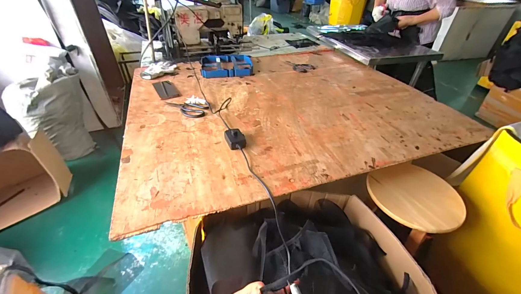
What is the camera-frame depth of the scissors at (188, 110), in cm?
88.0
